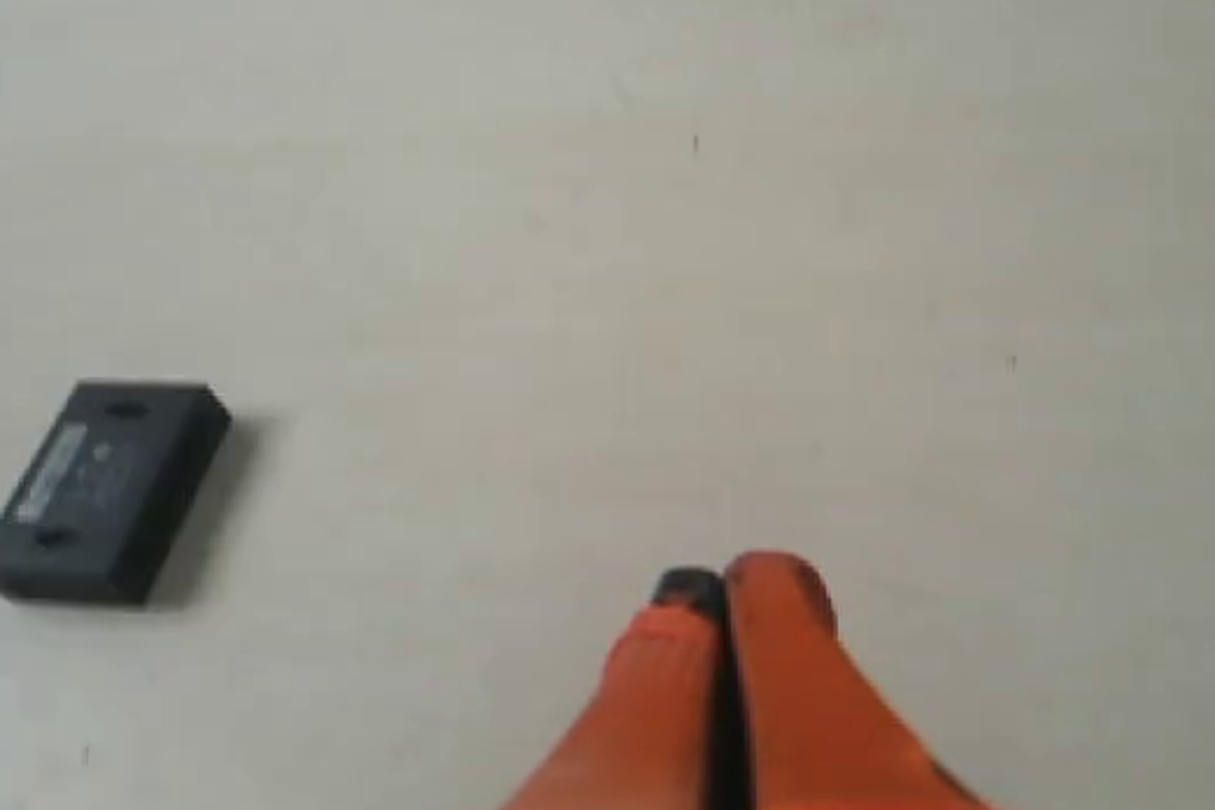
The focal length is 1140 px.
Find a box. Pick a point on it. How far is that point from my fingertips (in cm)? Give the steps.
Where the fingertips would meet: at (730, 668), depth ≈ 12.0 cm
Box: at (101, 487), depth ≈ 40.2 cm
Ahead = object depth − fingertip depth = 40.2 − 12.0 = 28.2 cm
Right of the fingertips ≈ -21.5 cm
Down from the fingertips ≈ 1.5 cm
Distance = √(ahead² + right² + down²) = √(28.2² + (-21.5)² + 1.5²) = 35.5 cm
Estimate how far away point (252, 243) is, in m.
0.51
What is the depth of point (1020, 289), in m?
0.43
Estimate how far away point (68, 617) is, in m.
0.40
